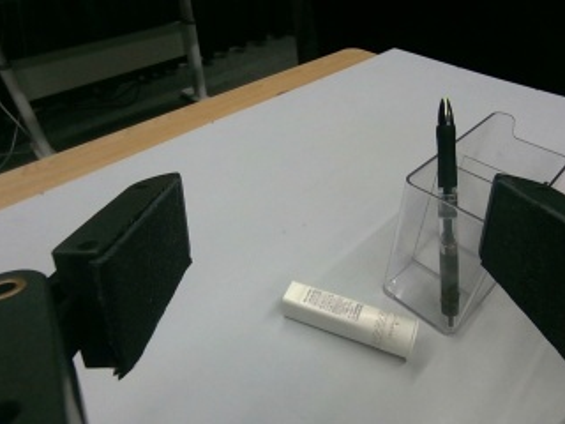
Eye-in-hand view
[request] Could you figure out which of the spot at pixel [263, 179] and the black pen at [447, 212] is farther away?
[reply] My answer is the spot at pixel [263, 179].
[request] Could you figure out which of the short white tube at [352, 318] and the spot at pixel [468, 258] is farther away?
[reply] My answer is the short white tube at [352, 318].
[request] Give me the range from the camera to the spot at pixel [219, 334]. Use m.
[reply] Its depth is about 0.259 meters.
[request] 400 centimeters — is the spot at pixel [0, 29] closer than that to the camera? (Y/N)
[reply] Y
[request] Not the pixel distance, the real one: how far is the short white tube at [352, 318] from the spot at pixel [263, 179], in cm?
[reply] 19.4 centimeters or so.
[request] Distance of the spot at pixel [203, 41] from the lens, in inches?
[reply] 93.1 inches.
